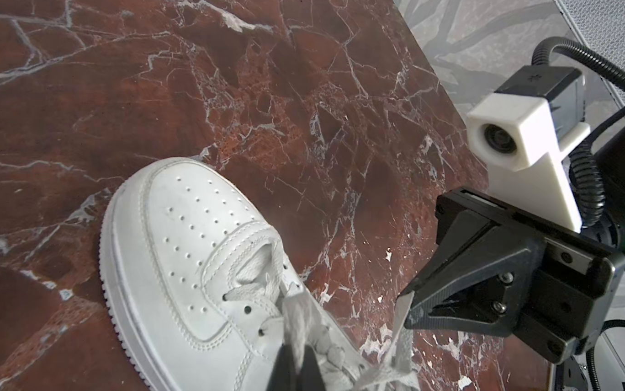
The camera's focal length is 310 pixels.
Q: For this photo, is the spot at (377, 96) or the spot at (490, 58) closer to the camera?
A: the spot at (377, 96)
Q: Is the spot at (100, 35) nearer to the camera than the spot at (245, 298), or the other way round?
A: the spot at (245, 298)
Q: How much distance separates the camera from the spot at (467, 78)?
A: 26.4 inches
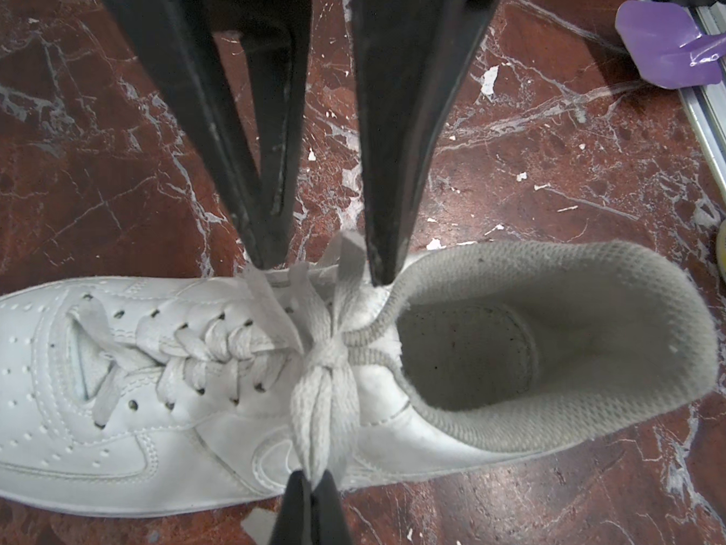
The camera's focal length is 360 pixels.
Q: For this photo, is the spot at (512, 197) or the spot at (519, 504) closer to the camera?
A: the spot at (519, 504)
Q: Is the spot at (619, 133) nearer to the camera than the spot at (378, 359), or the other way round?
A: the spot at (378, 359)
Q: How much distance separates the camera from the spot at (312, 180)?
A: 9.1 inches
